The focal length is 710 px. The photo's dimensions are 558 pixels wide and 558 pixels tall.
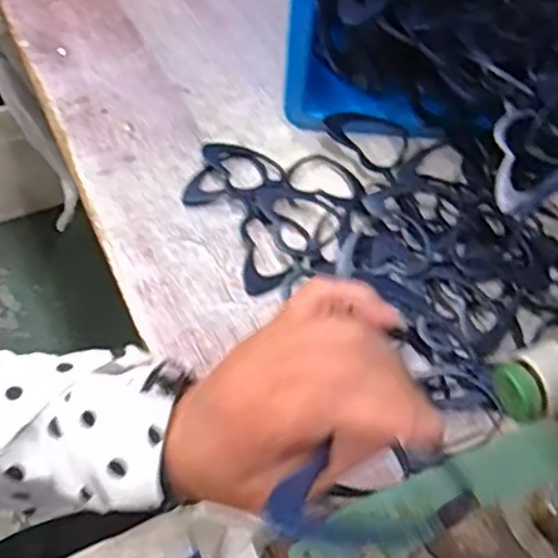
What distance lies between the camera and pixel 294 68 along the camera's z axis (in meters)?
0.59

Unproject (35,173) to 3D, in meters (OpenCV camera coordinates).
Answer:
(-0.473, -0.205, 1.347)

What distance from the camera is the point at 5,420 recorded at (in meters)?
0.32

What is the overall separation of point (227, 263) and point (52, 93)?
261 mm

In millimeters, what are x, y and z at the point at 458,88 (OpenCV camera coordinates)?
(129, -138, 536)

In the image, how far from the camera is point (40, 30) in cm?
72.1

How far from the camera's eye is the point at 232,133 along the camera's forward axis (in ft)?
2.10

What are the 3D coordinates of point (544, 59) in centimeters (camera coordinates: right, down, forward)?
(18.4, -15.3, 52.3)

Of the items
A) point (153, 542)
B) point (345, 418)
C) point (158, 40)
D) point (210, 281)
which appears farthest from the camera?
point (158, 40)

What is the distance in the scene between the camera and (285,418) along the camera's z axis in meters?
0.25

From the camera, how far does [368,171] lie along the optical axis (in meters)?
0.60

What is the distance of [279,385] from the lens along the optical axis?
0.26 meters

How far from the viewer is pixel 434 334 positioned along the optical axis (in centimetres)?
50.4

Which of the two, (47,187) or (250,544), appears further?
(47,187)

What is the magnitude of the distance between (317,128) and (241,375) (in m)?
0.41

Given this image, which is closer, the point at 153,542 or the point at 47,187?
the point at 153,542

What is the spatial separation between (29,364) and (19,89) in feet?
2.24

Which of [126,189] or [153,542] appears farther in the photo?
[126,189]

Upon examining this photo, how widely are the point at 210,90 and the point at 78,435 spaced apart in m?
0.44

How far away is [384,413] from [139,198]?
1.296ft

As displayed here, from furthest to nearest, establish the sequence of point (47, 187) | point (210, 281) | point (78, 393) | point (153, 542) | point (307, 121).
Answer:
point (47, 187) → point (307, 121) → point (210, 281) → point (153, 542) → point (78, 393)

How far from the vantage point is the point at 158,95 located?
66.7 cm

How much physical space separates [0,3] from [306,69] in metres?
0.36
